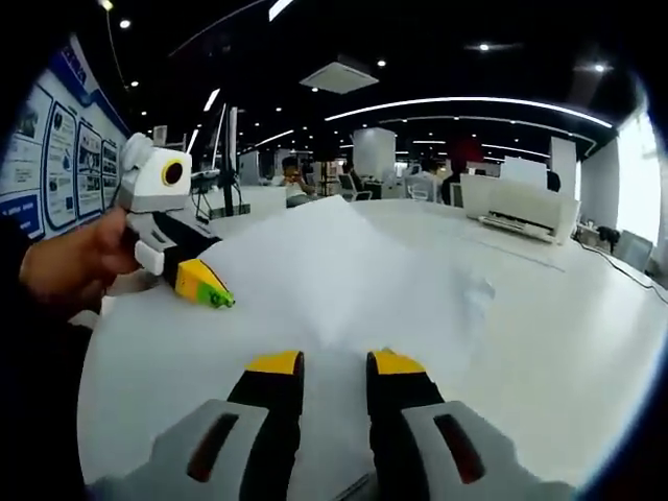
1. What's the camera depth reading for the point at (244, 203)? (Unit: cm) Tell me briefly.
Around 180.9 centimeters.
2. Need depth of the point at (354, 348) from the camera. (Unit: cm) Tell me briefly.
Roughly 13.0 centimeters.
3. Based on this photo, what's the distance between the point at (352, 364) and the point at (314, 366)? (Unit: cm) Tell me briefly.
I'd say 2.2 centimeters.
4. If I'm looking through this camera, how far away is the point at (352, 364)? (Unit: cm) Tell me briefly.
Close to 11.7 centimeters.
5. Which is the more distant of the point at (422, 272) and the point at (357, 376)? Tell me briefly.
The point at (422, 272) is the more distant one.
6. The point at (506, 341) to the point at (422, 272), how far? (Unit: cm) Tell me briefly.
About 12.9 centimeters.
